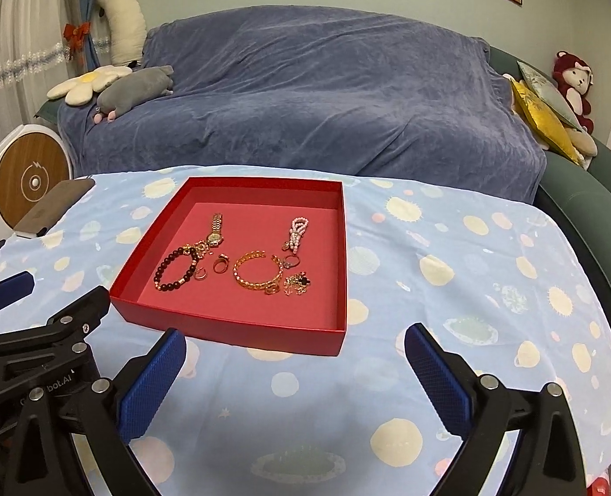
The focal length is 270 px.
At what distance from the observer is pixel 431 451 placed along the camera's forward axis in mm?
167

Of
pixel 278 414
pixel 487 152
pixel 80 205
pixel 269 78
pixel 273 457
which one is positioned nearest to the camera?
pixel 273 457

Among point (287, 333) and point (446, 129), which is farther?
point (446, 129)

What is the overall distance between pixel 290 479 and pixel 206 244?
0.30 metres

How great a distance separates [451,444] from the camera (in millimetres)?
170

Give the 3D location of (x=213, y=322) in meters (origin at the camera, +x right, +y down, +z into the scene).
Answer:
(-0.080, 0.065, 0.220)

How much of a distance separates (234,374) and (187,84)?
1.47 m

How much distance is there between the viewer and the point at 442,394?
73mm

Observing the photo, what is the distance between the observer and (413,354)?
100 millimetres

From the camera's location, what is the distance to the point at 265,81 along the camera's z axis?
3.491 ft

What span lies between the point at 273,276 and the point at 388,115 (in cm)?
81.9

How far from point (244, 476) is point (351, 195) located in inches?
16.31

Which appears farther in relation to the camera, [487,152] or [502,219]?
[487,152]

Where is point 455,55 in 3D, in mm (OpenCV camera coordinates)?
(832, -1038, 1020)

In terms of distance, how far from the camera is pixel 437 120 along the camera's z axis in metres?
0.85

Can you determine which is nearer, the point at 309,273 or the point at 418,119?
the point at 309,273

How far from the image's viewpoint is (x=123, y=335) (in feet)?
0.78

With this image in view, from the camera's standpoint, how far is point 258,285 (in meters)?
0.30

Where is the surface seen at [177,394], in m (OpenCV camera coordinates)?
(-0.116, 0.136, 0.202)

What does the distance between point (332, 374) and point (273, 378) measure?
55mm

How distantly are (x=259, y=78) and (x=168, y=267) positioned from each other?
1.10 metres

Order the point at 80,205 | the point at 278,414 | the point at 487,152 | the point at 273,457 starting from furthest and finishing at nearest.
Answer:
the point at 487,152 → the point at 80,205 → the point at 278,414 → the point at 273,457

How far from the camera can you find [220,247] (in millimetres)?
349
